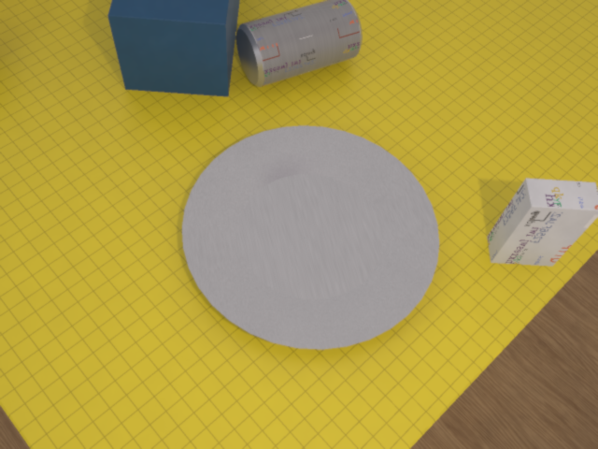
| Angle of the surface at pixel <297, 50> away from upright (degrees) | 33 |
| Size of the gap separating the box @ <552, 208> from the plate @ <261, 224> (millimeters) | 52 |
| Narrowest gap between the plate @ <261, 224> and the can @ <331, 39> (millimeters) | 56 |
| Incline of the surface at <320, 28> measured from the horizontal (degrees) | 32 |
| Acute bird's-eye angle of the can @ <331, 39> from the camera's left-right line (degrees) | 26 |
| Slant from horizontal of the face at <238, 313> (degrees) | 14 |
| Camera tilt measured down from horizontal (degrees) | 59 |
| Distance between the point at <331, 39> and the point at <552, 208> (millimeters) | 287 |
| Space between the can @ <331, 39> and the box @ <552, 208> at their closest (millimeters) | 240 |
